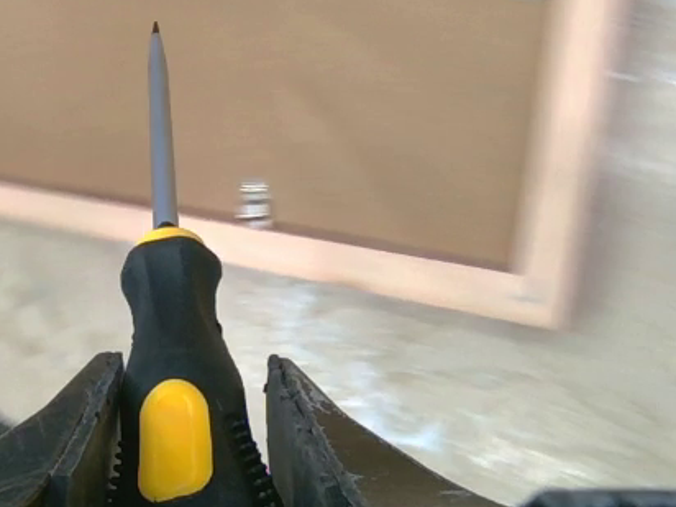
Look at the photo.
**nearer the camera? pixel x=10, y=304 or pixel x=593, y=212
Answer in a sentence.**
It's pixel x=593, y=212.

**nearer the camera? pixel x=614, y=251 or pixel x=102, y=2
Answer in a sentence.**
It's pixel x=614, y=251.

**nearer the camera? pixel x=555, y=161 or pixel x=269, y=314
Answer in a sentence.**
It's pixel x=555, y=161.

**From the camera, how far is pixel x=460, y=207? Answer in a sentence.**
The depth is 250 millimetres.

